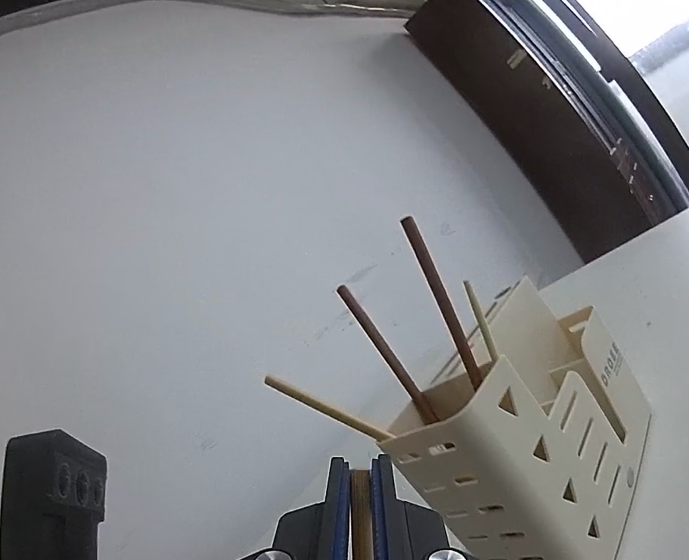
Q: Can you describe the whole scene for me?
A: The view is tilted, with a cream plastic holder with cut-out slots and triangles at the lower right, and several thin sticks poking out of it. Dark gripper fingers reach in from the bottom edge, and a black object stands at the lower left. Behind them is a plain white surface, with a dark brown panel and a bright window-like opening at the upper right.
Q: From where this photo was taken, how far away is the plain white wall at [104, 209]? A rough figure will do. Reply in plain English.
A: The plain white wall at [104, 209] has a depth from the camera of 1004 mm.
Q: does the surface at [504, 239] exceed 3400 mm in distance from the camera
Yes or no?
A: no
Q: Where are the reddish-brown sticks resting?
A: They are standing in the cream plastic holder, next to paler sticks.
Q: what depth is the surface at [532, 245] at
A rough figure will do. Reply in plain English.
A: The depth of the surface at [532, 245] is 1979 mm.
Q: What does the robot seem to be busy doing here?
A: It seems to be handling sticks that look like chopsticks, probably putting them into or taking them out of a holder.
